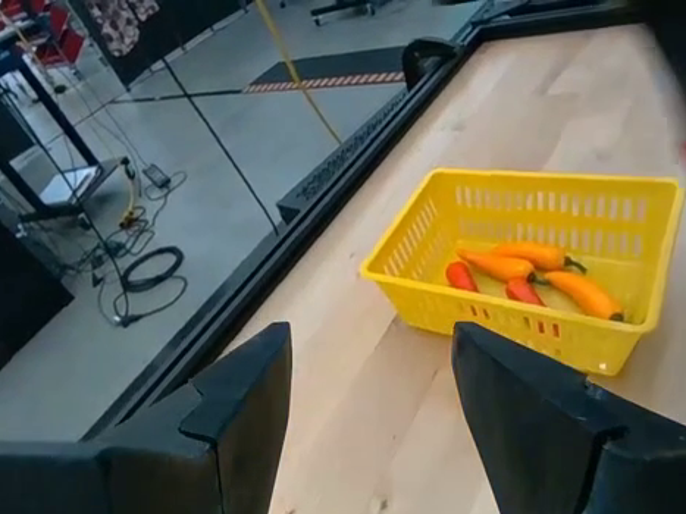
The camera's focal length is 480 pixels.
<question>Taking the point where the gripper's fingers meet when closed as the origin, give the x, y, z location of the small red pepper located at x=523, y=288 in centimeters along the camera axes, x right, y down, z forward.</question>
<answer>(11.1, -0.7, 18.8)</answer>
